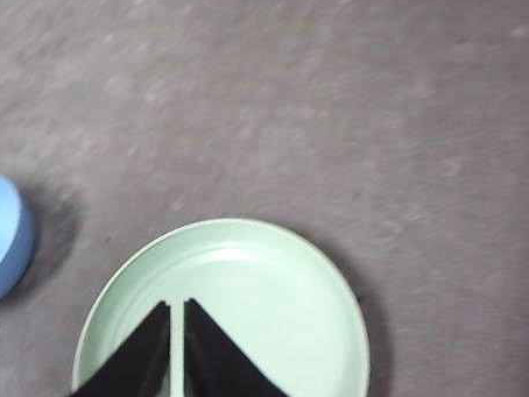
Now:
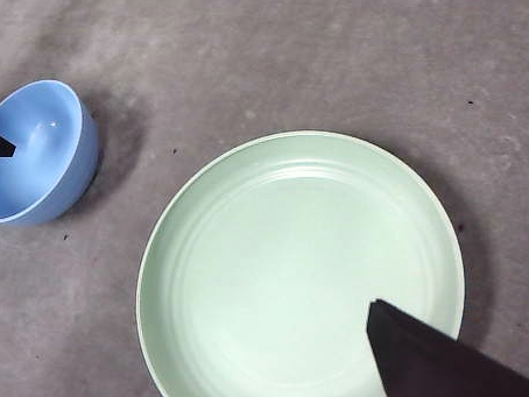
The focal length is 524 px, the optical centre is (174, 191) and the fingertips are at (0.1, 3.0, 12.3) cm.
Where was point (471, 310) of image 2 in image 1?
[376, 371]
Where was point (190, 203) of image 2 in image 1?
[125, 286]
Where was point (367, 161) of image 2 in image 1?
[281, 244]
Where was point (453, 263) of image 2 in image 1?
[357, 330]
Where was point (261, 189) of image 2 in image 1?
[191, 270]
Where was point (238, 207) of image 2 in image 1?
[169, 289]
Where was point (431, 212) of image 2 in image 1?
[336, 287]
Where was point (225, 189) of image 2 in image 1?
[157, 272]
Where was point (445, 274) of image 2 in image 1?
[351, 340]
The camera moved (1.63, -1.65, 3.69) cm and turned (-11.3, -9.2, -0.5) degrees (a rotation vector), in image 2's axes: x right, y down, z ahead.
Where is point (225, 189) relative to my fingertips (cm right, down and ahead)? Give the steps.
Match in image 1: (157, 272)
Lens distortion: small
Corrected for the turn = (157, 272) rotated by (11.3, 9.2, 0.5) degrees = (241, 168)
Parallax in y = 168 − 189 = -21 px
Pixels from centre = 168 − 191 = -23 px
Depth = (focal length × move down − pixels from centre × move ahead) / parallax = (524 × (-1.65) − (-23) × 3.69) / (-21) = (-864.6 − (-84.87)) / (-21) = -779.73 / (-21) = 37.1 cm
Right of the camera = (x − centre x) × depth / focal length = (225 − 174) × 37.1 / 524 = 3.6 cm
Down from the camera = (y − centre y) × depth / focal length = (189 − 191) × 37.1 / 524 = -0.1 cm
Offset = (right, down, depth) − fingertips = (3.6, -0.1, 37.1) − (0.1, 3.0, 12.3) = (3.5, -3.1, 24.8) cm
Between the fingers? no
